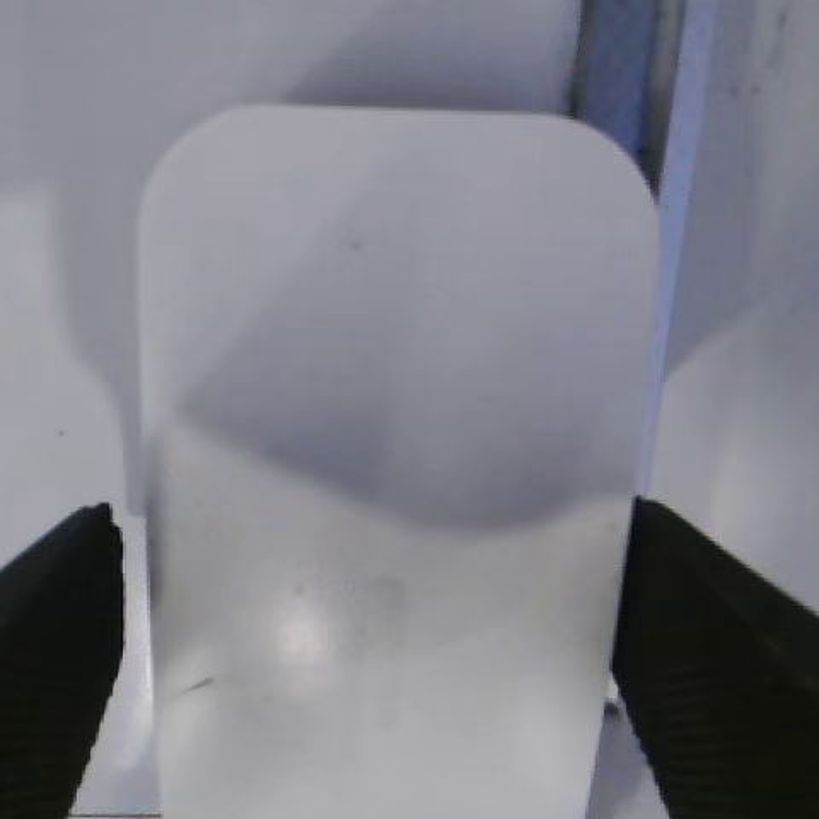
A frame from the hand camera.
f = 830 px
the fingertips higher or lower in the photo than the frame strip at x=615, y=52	lower
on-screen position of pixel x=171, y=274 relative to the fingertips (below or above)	above
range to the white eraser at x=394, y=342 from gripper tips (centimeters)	3.6
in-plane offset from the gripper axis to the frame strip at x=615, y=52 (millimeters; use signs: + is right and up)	(+36, +66)
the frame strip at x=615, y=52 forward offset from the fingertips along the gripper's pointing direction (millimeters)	25
